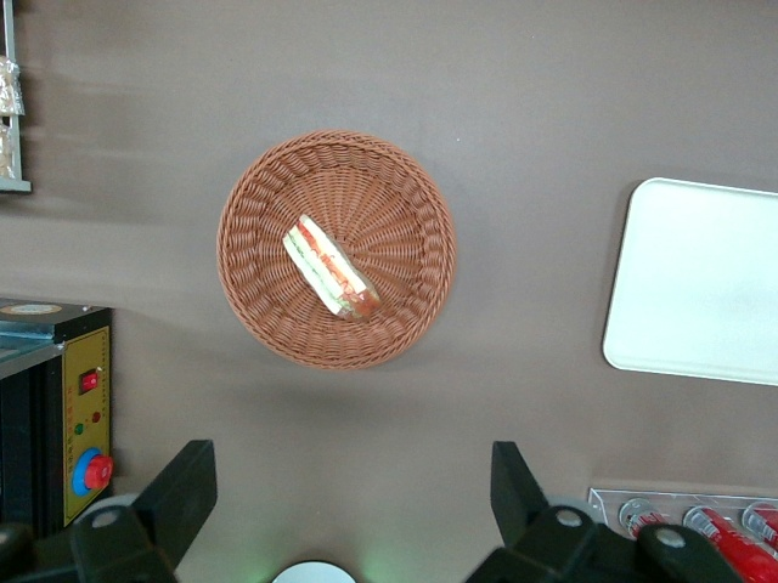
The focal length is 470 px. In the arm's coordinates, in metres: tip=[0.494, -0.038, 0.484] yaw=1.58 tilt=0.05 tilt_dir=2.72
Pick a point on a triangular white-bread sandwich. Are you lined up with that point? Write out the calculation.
Triangular white-bread sandwich: pixel (347, 292)
Spot straight below the gripper: (373, 303)
Offset right in the picture ≈ -0.028 m
Offset up in the picture ≈ 0.015 m
Picture right, in the arm's axes = (cos(yaw), sin(yaw)) = (cos(1.58), sin(1.58)) = (-0.009, 1.000)
Picture up, in the arm's axes = (-sin(yaw), cos(yaw)) = (-1.000, -0.009)
Move = offset right × picture right + offset up × picture up = -0.028 × (-0.009, 1.000) + 0.015 × (-1.000, -0.009) = (-0.015, -0.028) m
Target = tip + move = (0.494, -0.038) + (-0.015, -0.028) = (0.479, -0.066) m
Distance to move = √((-0.015)² + (-0.028)²) = 0.032 m
Lined up (within 0.02 m)? 0.032 ≥ 0.02, so no
